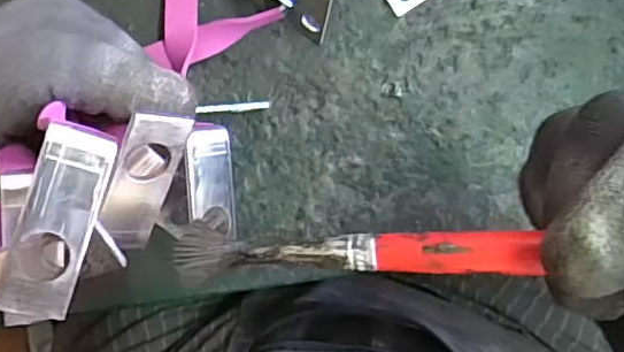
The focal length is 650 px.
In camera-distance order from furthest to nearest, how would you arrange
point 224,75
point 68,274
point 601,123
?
point 224,75 > point 601,123 > point 68,274

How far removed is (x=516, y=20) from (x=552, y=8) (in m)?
0.018

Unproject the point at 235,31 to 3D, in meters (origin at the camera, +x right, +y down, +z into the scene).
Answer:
(-0.038, -0.070, 0.311)

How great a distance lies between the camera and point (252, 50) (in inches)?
12.54

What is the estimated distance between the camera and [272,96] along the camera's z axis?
1.049ft

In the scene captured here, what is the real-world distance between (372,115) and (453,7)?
0.066m

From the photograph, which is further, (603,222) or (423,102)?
(423,102)

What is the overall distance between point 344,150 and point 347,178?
1.4 cm

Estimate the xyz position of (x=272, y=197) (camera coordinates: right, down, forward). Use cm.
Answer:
(-2.0, 1.0, 32.1)

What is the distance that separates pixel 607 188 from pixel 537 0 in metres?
0.204

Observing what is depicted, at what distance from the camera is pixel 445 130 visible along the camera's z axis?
32.6 cm

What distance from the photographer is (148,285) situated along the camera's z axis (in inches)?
12.76

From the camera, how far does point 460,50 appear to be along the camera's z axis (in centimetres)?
32.5

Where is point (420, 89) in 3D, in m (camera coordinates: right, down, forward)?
(0.053, -0.043, 0.325)

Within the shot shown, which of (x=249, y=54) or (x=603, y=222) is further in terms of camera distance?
(x=249, y=54)

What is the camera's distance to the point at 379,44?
1.056 feet

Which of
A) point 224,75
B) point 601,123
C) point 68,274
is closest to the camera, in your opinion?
point 68,274

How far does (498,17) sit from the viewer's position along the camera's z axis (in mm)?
325

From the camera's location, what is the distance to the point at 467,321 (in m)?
0.447

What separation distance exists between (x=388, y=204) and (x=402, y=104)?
0.049 meters

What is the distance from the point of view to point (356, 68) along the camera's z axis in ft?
1.055

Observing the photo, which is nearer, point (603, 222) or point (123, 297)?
point (603, 222)

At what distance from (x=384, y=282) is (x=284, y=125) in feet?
0.582
